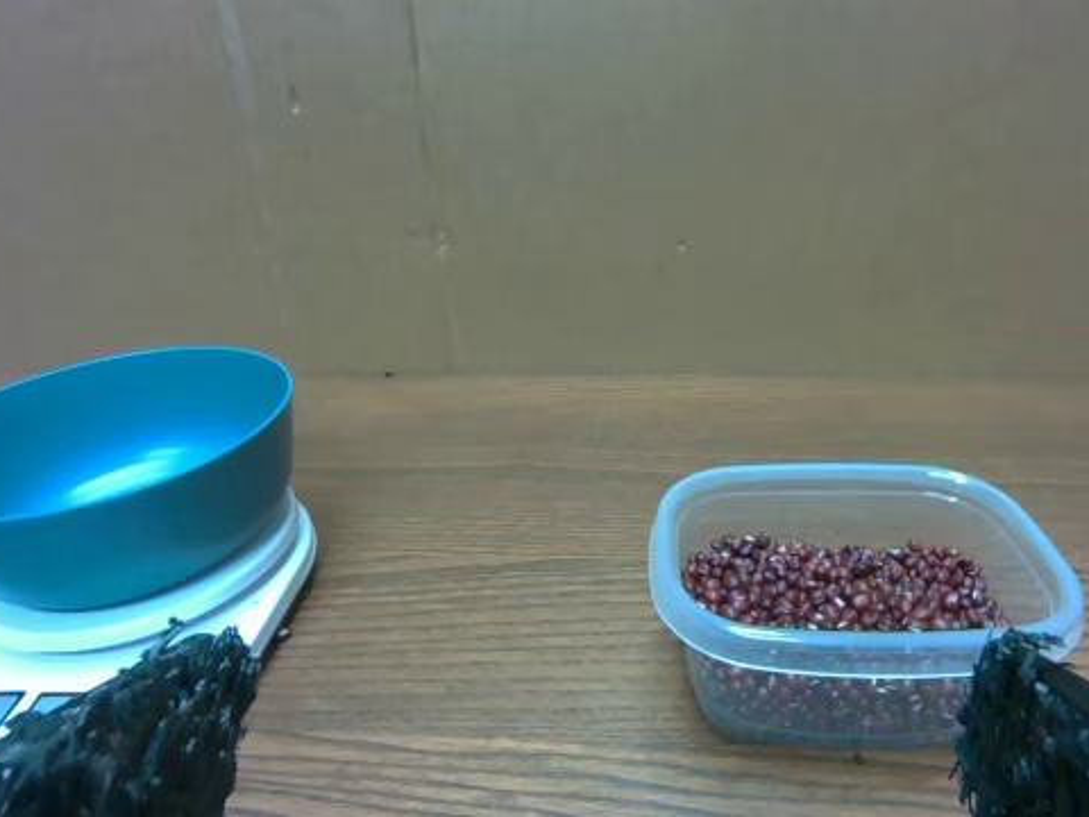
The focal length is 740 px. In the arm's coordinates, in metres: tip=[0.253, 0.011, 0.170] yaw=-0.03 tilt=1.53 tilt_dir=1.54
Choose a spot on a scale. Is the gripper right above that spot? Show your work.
Scale: pixel (10, 659)
Going straight down, the gripper lands: below the image
Gap right in the image ≈ -0.267 m
Gap up in the image ≈ 0.161 m
Image right, in the arm's axes = (cos(yaw), sin(yaw)) = (cos(-0.03), sin(-0.03)) = (1.000, -0.030)
Image up, in the arm's axes = (-sin(yaw), cos(yaw)) = (0.030, 1.000)
Move = gap right * image right + gap up * image up = -0.267 * (1.000, -0.030) + 0.161 * (0.030, 1.000) = (-0.262, 0.169) m
Goal = tip + move = (0.253, 0.011) + (-0.262, 0.169) = (-0.009, 0.180) m
Length of the move = sqrt((-0.262)^2 + 0.169^2) = 0.312 m
Lined up (within 0.02 m)? 0.312 >= 0.02, so no
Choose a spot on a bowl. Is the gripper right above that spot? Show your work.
Bowl: pixel (89, 479)
Going straight down, the gripper lands: below the image
Gap right in the image ≈ -0.294 m
Gap up in the image ≈ 0.267 m
Image right, in the arm's axes = (cos(yaw), sin(yaw)) = (cos(-0.03), sin(-0.03)) = (1.000, -0.030)
Image up, in the arm's axes = (-sin(yaw), cos(yaw)) = (0.030, 1.000)
Move = gap right * image right + gap up * image up = -0.294 * (1.000, -0.030) + 0.267 * (0.030, 1.000) = (-0.286, 0.276) m
Goal = tip + move = (0.253, 0.011) + (-0.286, 0.276) = (-0.033, 0.287) m
Length of the move = sqrt((-0.286)^2 + 0.276^2) = 0.397 m
Lined up (within 0.02 m)? 0.397 >= 0.02, so no
